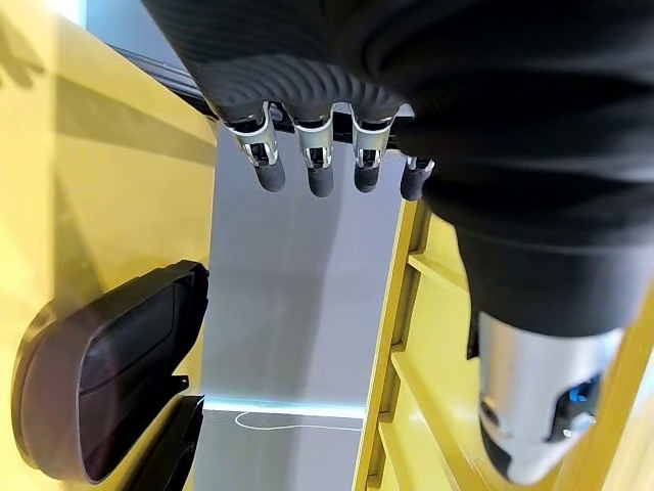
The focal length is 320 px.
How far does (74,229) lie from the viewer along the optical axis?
0.711 ft

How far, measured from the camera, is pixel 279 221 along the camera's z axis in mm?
839

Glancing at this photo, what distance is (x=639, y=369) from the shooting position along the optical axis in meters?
0.139

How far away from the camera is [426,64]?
0.052m

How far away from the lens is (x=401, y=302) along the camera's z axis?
51.9 cm

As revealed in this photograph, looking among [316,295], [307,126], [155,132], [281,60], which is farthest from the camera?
[316,295]

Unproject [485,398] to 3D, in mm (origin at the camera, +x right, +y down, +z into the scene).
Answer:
(34, 30, 71)

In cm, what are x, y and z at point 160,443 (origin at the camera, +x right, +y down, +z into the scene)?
(-20.9, 21.7, 38.8)

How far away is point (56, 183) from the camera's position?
196 millimetres

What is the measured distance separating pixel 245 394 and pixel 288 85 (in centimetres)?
98.2

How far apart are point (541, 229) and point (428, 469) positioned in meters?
0.444

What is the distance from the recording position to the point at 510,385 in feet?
0.212

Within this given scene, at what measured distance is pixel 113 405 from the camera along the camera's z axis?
0.257 metres

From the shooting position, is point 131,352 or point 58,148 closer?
point 58,148

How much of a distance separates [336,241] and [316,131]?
0.720 m

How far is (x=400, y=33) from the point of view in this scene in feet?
0.163

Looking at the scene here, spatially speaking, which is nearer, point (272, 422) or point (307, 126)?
point (307, 126)

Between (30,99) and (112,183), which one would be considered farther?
(112,183)

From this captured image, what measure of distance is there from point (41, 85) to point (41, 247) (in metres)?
0.091

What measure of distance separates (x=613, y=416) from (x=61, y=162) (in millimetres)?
329

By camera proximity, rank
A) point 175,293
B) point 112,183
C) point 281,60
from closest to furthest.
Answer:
point 281,60
point 112,183
point 175,293

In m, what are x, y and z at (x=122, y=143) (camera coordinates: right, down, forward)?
(-0.170, -0.096, 0.257)

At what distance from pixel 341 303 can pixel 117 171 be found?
698 millimetres
